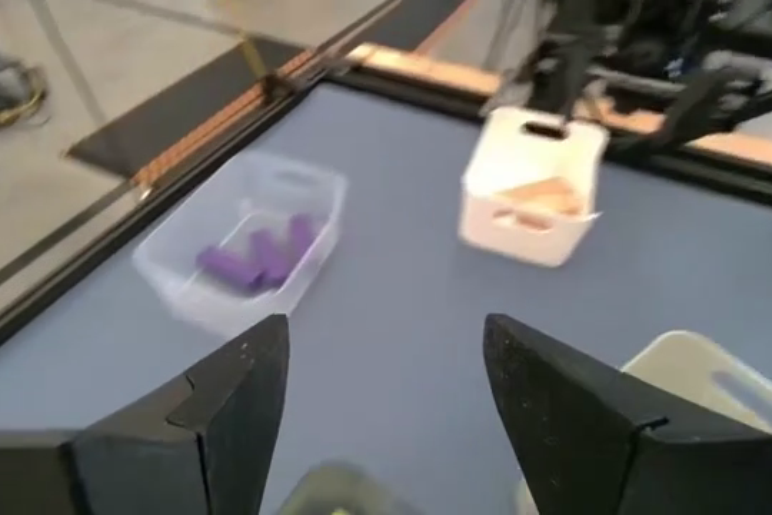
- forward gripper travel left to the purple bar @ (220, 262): 14.8 inches
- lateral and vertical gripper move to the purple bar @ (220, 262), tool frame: 5.8 inches to the left, 4.6 inches down
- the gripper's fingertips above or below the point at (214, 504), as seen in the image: above
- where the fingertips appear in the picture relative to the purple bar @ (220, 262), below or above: below
